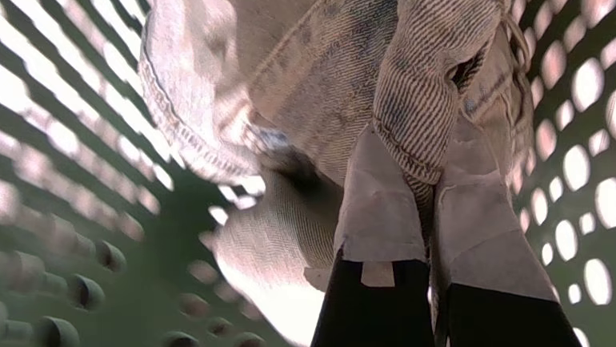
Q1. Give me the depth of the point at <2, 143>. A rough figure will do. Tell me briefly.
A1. Seen from the camera, the point at <2, 143> lies at a depth of 24 cm.

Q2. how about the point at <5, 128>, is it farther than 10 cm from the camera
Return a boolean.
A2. true

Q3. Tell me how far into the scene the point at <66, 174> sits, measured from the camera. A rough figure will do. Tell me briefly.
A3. The distance between the lens and the point at <66, 174> is 28 cm.

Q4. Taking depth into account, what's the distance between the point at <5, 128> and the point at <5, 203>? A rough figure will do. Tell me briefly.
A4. Taking depth into account, the point at <5, 128> and the point at <5, 203> are 3 cm apart.

